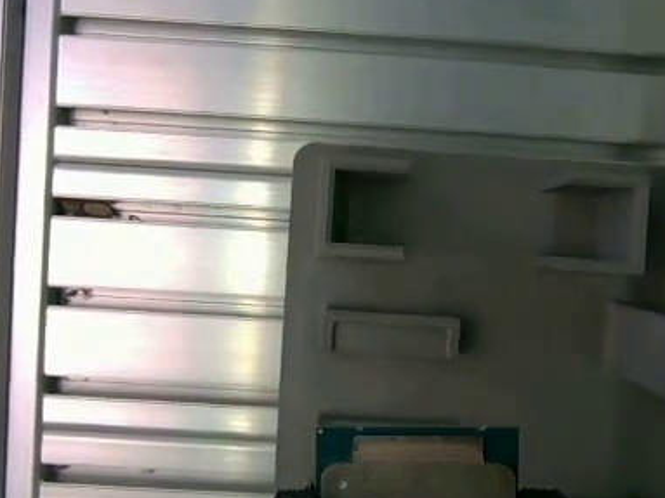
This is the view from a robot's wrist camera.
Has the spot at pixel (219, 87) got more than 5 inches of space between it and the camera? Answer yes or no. Yes
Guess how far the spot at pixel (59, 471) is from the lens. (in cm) 31.6 centimetres
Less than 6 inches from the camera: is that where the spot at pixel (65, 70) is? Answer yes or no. No
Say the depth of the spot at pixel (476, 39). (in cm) 30.1 centimetres
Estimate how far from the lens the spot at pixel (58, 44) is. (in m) 0.309 metres
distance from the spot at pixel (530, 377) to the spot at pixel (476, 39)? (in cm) 15.2 centimetres
